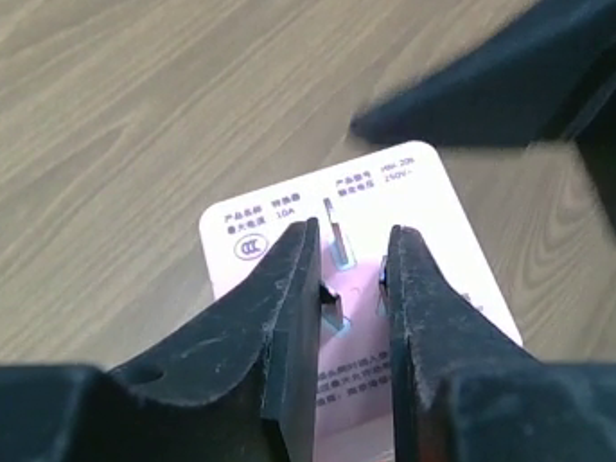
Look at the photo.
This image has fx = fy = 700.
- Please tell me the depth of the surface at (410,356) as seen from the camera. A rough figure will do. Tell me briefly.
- It's 81 millimeters away.
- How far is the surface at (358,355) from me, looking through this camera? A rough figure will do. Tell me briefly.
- Somewhere near 143 millimeters.
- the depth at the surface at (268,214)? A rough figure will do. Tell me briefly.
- Looks like 162 millimeters.
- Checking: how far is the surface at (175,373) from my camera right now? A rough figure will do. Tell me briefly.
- About 77 millimeters.
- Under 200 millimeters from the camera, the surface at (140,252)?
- No
